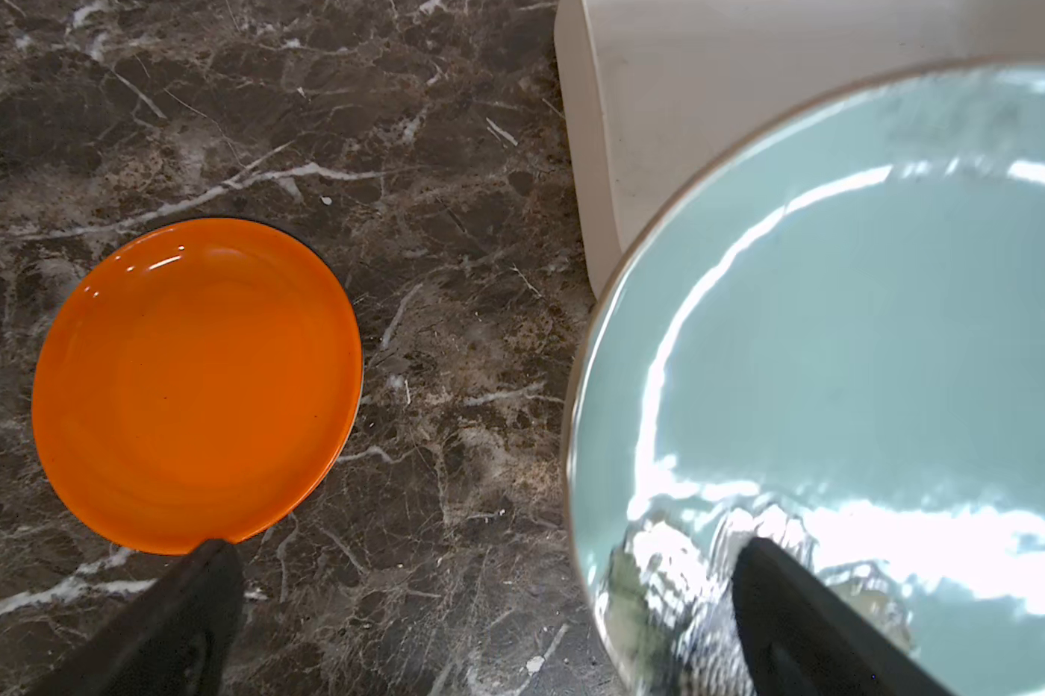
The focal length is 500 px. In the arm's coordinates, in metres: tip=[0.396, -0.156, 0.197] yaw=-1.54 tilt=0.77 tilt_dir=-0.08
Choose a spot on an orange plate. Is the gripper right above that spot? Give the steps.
Orange plate: pixel (200, 362)
Spot straight below the gripper: (443, 495)
Error right in the picture ≈ -0.128 m
Error up in the picture ≈ 0.064 m
Picture right, in the arm's axes = (cos(yaw), sin(yaw)) = (cos(-1.54), sin(-1.54)) = (0.031, -1.000)
Picture up, in the arm's axes = (-sin(yaw), cos(yaw)) = (1.000, 0.031)
Move = error right · picture right + error up · picture up = -0.128 · (0.031, -1.000) + 0.064 · (1.000, 0.031) = (0.060, 0.130) m
Target = tip + move = (0.396, -0.156) + (0.060, 0.130) = (0.456, -0.026) m
Distance to move = √(0.060² + 0.130²) = 0.143 m
Lined up (within 0.02 m)? 0.143 ≥ 0.02, so no
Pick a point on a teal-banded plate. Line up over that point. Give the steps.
Teal-banded plate: pixel (896, 339)
Spot straight below the gripper: (443, 495)
Error right in the picture ≈ 0.107 m
Error up in the picture ≈ 0.045 m
Picture right, in the arm's axes = (cos(yaw), sin(yaw)) = (cos(-1.54), sin(-1.54)) = (0.031, -1.000)
Picture up, in the arm's axes = (-sin(yaw), cos(yaw)) = (1.000, 0.031)
Move = error right · picture right + error up · picture up = 0.107 · (0.031, -1.000) + 0.045 · (1.000, 0.031) = (0.048, -0.106) m
Target = tip + move = (0.396, -0.156) + (0.048, -0.106) = (0.444, -0.262) m
Distance to move = √(0.048² + (-0.106)²) = 0.116 m
Lined up to begin with (within 0.02 m)? 0.116 ≥ 0.02, so no
